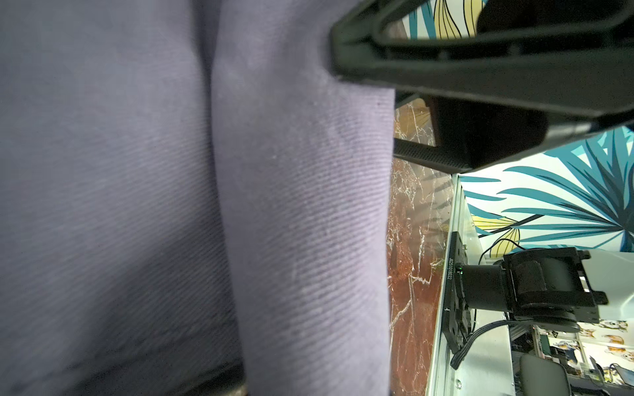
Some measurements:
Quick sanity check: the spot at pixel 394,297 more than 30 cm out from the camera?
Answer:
no
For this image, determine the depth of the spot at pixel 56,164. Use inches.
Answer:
2.2 in
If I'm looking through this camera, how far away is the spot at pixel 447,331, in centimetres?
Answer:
29.6 cm
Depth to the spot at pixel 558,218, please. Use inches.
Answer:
20.7 in
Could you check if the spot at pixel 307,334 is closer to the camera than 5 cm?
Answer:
no
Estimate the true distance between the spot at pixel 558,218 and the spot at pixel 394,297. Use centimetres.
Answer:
58.8 cm
